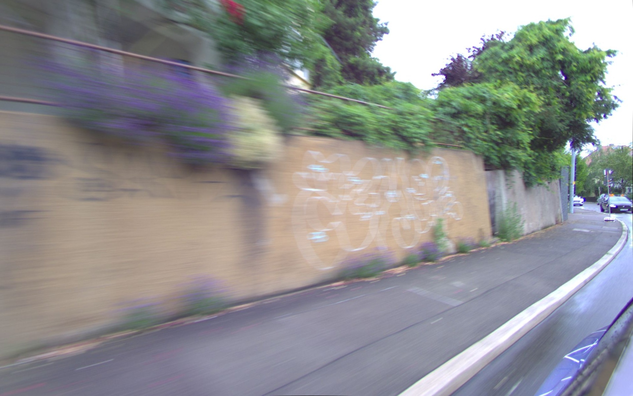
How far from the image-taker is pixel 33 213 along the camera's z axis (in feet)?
9.10

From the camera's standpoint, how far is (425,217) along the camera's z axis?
679cm

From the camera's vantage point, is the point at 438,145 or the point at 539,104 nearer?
the point at 438,145

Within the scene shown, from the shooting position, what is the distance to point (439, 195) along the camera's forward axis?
7.27m

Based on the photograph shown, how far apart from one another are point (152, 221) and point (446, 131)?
722cm

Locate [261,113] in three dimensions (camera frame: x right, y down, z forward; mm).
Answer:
(-631, -974, 4088)

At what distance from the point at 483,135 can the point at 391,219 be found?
15.7 ft

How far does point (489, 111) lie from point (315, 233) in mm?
6961

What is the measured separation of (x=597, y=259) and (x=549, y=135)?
6.61 meters

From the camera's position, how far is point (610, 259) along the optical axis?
7.31 m

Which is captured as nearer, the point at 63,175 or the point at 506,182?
the point at 63,175

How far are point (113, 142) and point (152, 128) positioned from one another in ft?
1.25

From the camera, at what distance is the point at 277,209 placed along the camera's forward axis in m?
4.41

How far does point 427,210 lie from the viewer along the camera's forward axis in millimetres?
6864

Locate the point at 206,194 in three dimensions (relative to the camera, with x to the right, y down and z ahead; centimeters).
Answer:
(-123, 1, 378)

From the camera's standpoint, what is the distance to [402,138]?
21.5ft

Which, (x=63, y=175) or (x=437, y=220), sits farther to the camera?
(x=437, y=220)

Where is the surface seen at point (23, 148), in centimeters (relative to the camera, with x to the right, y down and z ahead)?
(-239, -36, 271)

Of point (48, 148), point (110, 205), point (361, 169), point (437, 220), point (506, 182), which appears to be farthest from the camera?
point (506, 182)

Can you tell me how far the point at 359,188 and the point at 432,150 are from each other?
2.65 meters

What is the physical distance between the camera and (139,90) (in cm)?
348

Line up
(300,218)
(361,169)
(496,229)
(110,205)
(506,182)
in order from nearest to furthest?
(110,205) → (300,218) → (361,169) → (496,229) → (506,182)

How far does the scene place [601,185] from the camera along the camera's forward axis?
2574 inches
